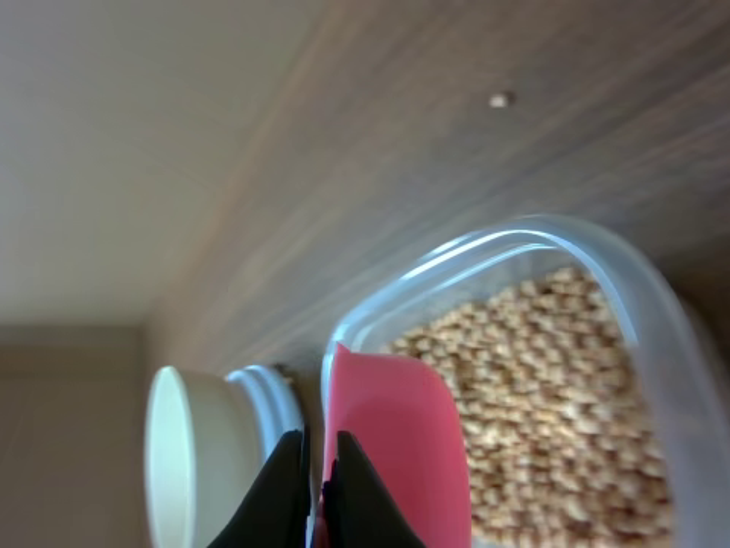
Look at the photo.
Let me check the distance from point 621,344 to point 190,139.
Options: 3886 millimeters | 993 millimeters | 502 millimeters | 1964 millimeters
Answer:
502 millimeters
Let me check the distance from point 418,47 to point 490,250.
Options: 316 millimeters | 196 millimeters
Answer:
196 millimeters
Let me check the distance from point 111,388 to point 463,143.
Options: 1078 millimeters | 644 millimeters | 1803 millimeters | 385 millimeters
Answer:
1078 millimeters
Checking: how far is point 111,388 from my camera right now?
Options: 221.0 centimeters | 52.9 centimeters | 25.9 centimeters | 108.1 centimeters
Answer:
108.1 centimeters
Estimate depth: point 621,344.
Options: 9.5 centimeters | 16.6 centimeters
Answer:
16.6 centimeters
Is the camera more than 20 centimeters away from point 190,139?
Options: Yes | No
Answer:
Yes
